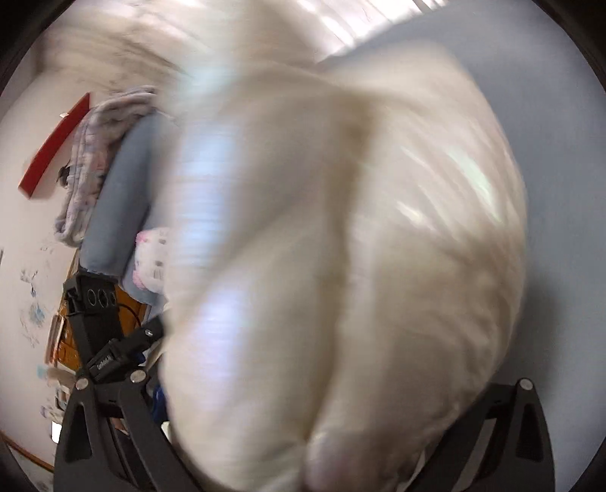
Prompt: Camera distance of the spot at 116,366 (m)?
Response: 0.247 m

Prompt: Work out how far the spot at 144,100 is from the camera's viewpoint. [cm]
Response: 54.6 cm

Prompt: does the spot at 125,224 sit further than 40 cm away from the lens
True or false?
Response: True

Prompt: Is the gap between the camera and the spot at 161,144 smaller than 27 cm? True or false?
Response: False

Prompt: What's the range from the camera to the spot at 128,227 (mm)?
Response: 591 mm

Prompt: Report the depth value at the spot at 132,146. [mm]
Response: 571 mm

